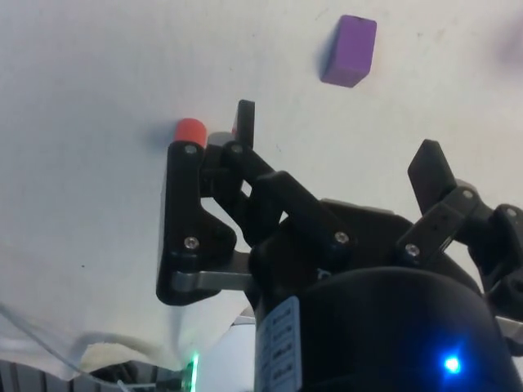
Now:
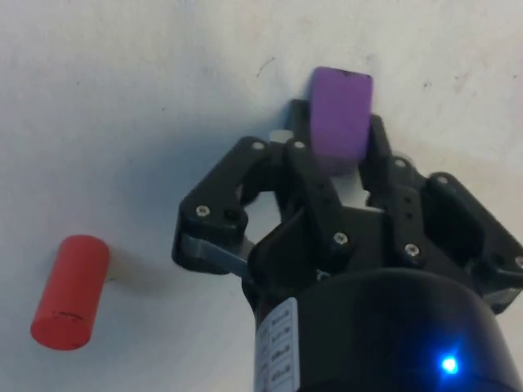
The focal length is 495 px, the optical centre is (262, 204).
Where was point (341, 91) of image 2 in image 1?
[367, 33]
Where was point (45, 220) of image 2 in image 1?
[170, 105]
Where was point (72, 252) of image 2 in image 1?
[188, 127]
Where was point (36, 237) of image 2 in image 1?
[162, 117]
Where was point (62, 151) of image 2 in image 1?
[191, 59]
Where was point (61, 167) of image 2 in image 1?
[188, 70]
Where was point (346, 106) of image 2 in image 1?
[369, 43]
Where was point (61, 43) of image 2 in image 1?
out of view
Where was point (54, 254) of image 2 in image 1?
[171, 131]
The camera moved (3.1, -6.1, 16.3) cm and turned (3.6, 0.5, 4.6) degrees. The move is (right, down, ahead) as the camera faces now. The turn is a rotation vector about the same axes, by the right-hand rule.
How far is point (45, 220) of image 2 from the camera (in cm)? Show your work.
Same point in image 1: (170, 105)
Lens distortion: small
Without the rotation = (170, 105) rotated by (-3.6, -0.5, -4.6) degrees = (160, 145)
Parallax in x = 160 - 45 = 115 px
Pixels from centre = 160 - 262 = -102 px
Depth = (focal length * move right - pixels from centre * move ahead) / parallax = (495 * 3.1 - (-102) * 16.3) / 115 = (1534.5 - (-1662.6)) / 115 = 3197.1 / 115 = 27.8 cm
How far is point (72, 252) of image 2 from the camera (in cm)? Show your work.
Same point in image 1: (188, 127)
Lens distortion: small
Without the rotation = (188, 127) rotated by (-3.6, -0.5, -4.6) degrees = (179, 165)
Parallax in x = 179 - 72 = 107 px
Pixels from centre = 179 - 262 = -83 px
Depth = (focal length * move right - pixels from centre * move ahead) / parallax = (495 * 3.1 - (-83) * 16.3) / 107 = (1534.5 - (-1352.9)) / 107 = 2887.4 / 107 = 27.0 cm
